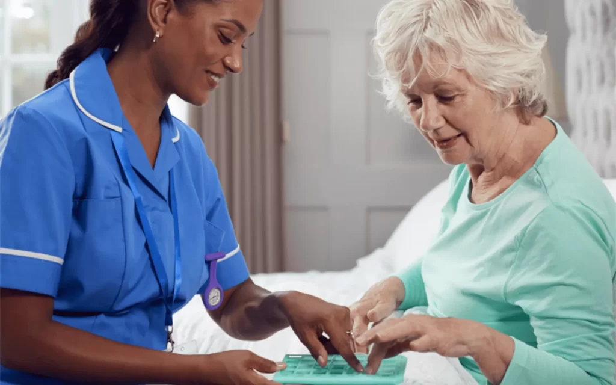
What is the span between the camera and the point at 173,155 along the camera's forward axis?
1241 mm

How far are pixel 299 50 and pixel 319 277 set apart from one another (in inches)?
52.8

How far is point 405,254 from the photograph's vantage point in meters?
2.22

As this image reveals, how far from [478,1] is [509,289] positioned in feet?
1.77

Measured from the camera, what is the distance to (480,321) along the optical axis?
1.30m

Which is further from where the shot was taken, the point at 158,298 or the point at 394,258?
the point at 394,258

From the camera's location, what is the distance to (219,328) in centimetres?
160

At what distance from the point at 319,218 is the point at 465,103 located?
199 cm

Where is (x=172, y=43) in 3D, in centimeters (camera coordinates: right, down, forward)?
(-22, -25, 114)

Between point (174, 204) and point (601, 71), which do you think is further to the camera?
point (601, 71)

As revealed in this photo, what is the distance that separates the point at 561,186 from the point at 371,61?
2.05 meters

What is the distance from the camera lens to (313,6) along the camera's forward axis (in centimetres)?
316

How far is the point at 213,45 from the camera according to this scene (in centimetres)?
114

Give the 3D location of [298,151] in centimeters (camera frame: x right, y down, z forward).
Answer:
(-4, -19, 322)

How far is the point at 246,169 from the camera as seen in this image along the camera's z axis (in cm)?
312

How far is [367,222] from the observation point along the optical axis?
127 inches

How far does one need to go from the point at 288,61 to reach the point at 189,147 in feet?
6.29

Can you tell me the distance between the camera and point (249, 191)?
3.13 meters

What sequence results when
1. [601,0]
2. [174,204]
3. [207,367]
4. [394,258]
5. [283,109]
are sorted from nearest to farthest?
1. [207,367]
2. [174,204]
3. [601,0]
4. [394,258]
5. [283,109]

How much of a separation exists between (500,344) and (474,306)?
0.17 metres

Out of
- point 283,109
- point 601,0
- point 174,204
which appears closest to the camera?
point 174,204

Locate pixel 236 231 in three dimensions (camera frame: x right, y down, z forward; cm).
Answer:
(-32, 18, 312)
